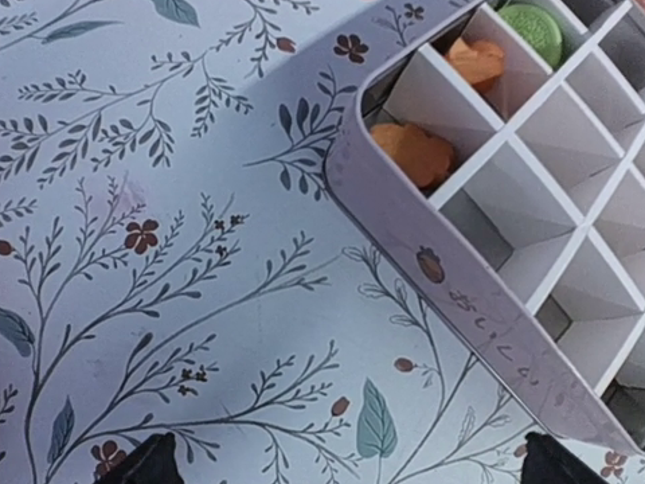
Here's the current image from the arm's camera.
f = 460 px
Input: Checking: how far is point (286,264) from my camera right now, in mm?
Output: 180 mm.
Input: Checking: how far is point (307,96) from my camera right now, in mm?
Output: 196 mm.
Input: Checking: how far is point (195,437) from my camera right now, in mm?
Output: 161 mm.
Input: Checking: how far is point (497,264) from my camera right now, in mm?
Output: 189 mm.
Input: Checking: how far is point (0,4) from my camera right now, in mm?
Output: 181 mm.
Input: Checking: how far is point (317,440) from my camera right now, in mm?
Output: 168 mm.
